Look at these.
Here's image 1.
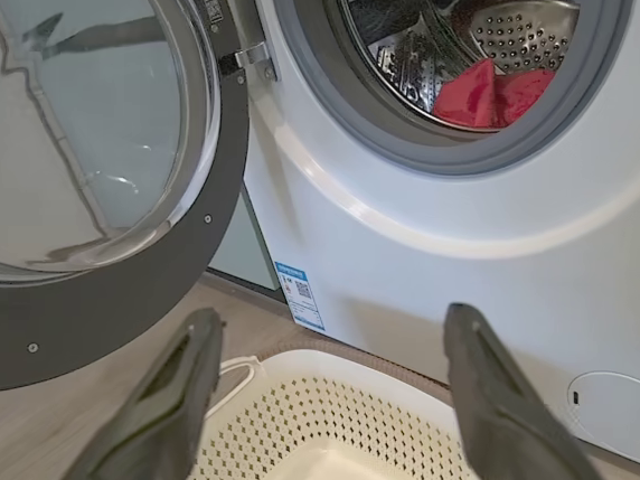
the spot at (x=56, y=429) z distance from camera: 83.0 centimetres.
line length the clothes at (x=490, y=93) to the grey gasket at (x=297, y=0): 21.6 centimetres.
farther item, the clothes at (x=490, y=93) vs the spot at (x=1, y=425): The spot at (x=1, y=425).
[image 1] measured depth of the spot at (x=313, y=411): 64.8 centimetres.
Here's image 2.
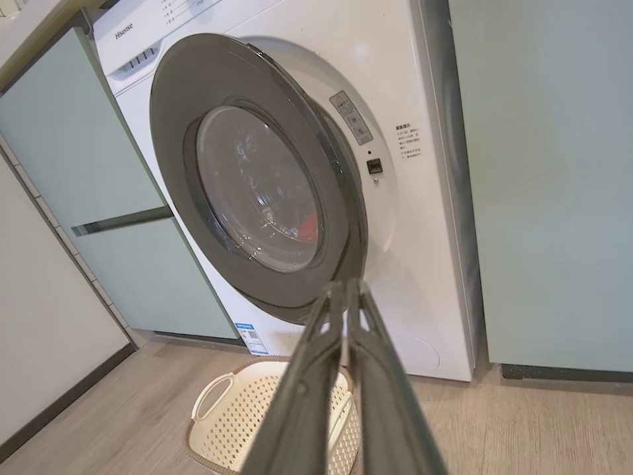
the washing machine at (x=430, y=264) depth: 51.7 centimetres.
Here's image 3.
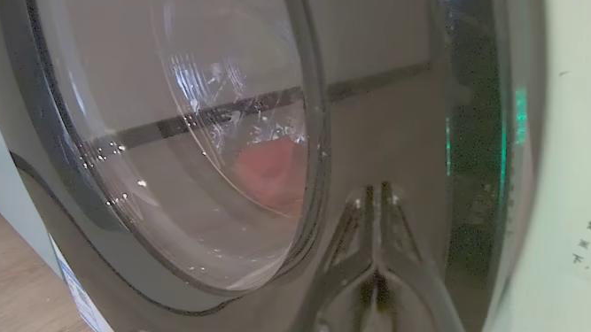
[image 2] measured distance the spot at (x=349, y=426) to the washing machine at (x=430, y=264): 29.9 centimetres.
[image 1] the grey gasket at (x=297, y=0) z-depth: 52.6 centimetres.
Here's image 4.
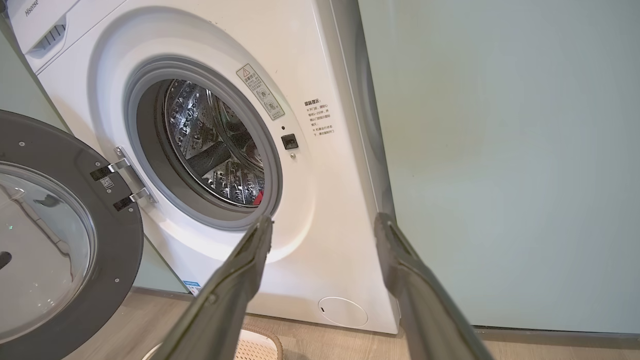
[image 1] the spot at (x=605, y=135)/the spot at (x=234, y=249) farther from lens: The spot at (x=234, y=249).
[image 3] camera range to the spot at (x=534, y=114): 11.0 centimetres.
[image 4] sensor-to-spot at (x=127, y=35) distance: 36.6 centimetres.
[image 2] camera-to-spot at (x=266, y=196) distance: 65.0 centimetres.
